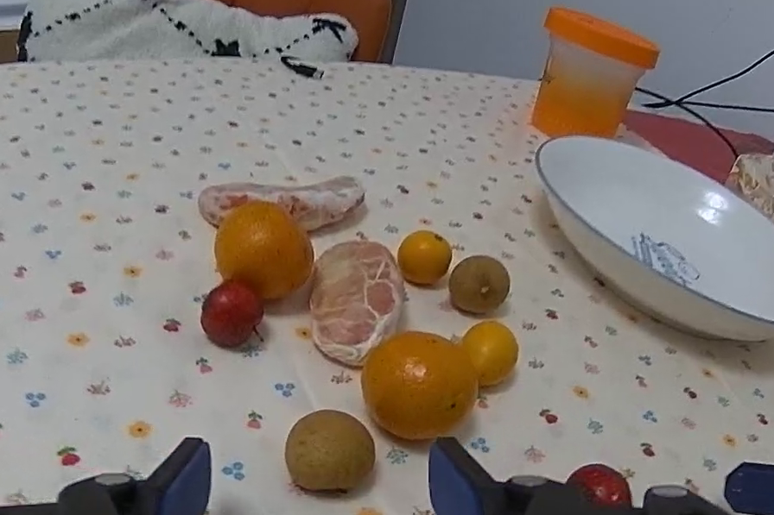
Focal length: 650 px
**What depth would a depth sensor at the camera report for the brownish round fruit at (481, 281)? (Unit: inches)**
10.8

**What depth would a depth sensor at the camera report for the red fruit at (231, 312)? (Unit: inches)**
9.1

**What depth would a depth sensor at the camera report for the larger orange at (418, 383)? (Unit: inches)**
8.0

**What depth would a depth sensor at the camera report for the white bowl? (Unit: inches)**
15.0

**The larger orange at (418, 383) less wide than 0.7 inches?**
No

